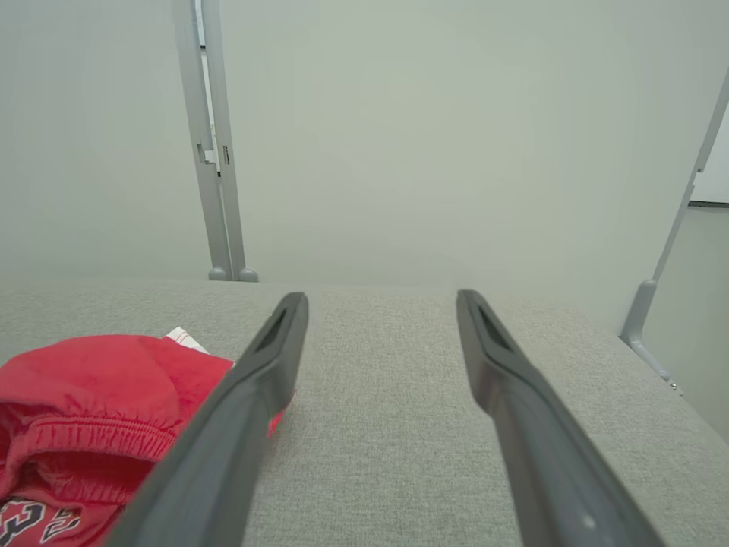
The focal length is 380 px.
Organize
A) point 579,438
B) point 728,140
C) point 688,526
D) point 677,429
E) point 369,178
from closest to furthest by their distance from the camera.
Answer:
1. point 579,438
2. point 688,526
3. point 677,429
4. point 369,178
5. point 728,140

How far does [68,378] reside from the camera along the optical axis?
206 mm

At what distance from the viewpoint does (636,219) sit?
813mm

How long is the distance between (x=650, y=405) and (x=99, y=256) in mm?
989

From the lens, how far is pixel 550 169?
30.10 inches

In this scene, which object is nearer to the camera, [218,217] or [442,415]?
[442,415]

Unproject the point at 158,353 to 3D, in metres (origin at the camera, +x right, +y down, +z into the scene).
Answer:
(-0.140, 0.055, 0.254)

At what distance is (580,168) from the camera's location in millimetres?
763

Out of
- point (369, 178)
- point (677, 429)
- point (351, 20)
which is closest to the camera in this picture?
point (677, 429)

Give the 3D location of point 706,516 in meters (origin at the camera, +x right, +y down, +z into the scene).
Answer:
(0.224, 0.159, 0.230)

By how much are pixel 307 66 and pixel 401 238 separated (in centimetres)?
38.1

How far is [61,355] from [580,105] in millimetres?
864

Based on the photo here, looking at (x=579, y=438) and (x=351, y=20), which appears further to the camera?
(x=351, y=20)

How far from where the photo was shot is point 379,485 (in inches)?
9.35

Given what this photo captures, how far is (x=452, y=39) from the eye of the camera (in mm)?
664

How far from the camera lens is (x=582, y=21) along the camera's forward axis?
654mm

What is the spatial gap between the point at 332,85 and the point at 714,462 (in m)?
0.725

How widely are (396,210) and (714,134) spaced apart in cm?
67.3

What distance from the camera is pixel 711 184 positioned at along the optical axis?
2.934 metres

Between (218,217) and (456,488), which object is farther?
(218,217)

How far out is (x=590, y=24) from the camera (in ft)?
2.153

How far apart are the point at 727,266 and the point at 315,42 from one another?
2.441 metres

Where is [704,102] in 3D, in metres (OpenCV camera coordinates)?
(0.679, -0.343, 0.712)
